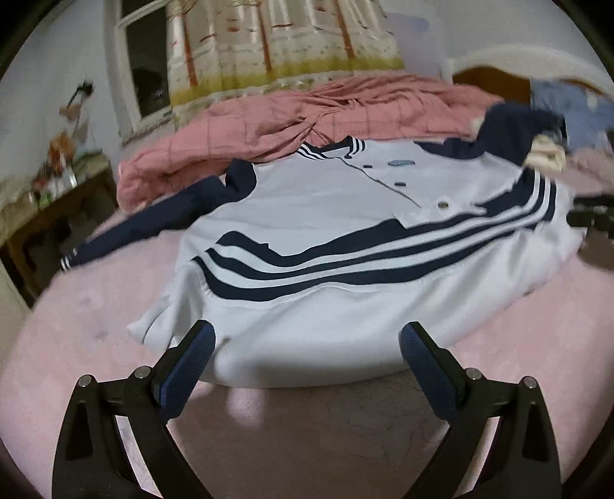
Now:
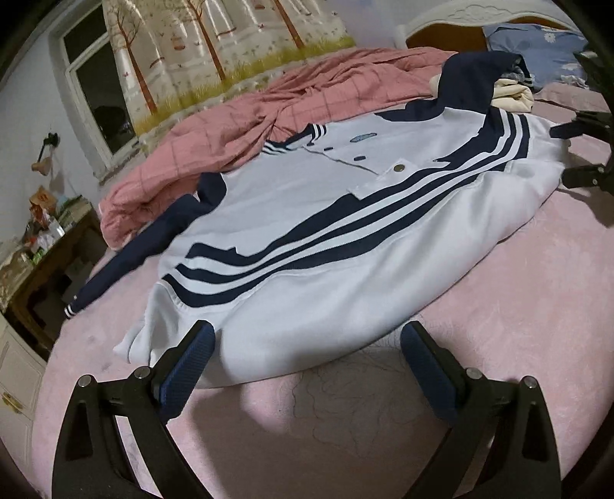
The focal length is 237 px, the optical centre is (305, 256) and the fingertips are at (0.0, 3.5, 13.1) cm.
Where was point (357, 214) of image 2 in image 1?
[404, 241]
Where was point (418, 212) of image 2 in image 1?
[462, 253]
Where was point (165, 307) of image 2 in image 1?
[193, 292]
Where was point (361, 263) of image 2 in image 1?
[408, 290]
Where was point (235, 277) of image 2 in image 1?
[271, 276]
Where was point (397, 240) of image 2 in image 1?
[443, 275]
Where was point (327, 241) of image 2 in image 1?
[374, 261]
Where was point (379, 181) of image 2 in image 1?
[423, 214]
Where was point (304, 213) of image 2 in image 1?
[345, 226]
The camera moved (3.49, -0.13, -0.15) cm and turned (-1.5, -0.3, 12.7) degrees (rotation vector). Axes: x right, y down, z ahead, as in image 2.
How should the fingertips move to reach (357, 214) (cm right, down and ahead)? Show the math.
Same point in image 1: (404, 241)
Lens distortion: too large to triangulate
Depth by eye ≈ 18.7 cm
Right of the camera = (x - centre x) · depth / focal length = (357 - 305) · 18.7 / 237 = 4.1 cm
Down from the camera = (y - centre y) · depth / focal length = (214 - 256) · 18.7 / 237 = -3.3 cm
Offset = (right, down, depth) - fingertips = (4.1, -3.3, 18.7) - (0.0, 3.5, 13.1) = (4.1, -6.8, 5.6) cm
Between the fingers? no
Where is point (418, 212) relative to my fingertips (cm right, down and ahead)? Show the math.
Same point in image 1: (462, 253)
Lens distortion: too large to triangulate
Depth by eye ≈ 15.2 cm
Right of the camera ≈ 8.0 cm
Down from the camera ≈ -3.1 cm
Offset = (right, down, depth) - fingertips = (8.0, -3.1, 15.2) - (0.0, 3.5, 13.1) = (8.0, -6.6, 2.1) cm
Between the fingers? no
